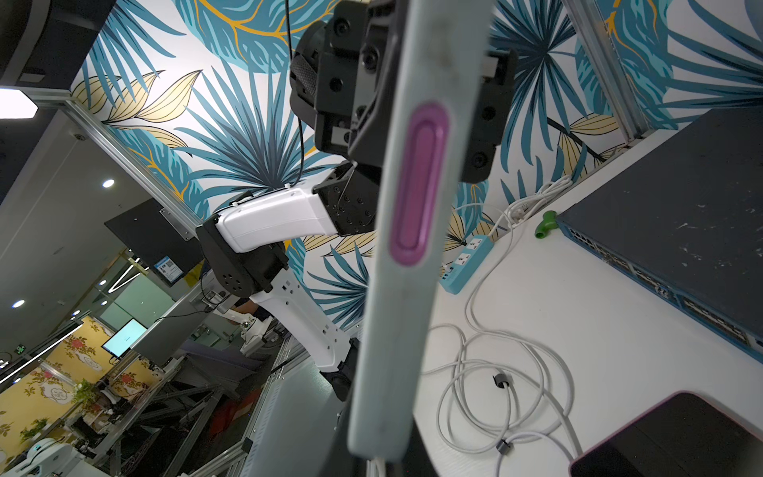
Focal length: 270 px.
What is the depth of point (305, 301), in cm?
45.9
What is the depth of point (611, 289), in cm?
40.3
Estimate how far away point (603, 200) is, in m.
0.47
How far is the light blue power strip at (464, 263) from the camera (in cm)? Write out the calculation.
True size: about 16.6 cm
Endpoints: (445, 290), (486, 236)
Size in the image = sqrt((486 - 445)^2 + (290 - 236)^2) = 68 px
Depth = focal length * true size / size in the image = 270 * 16.6 / 68 = 65.9 cm
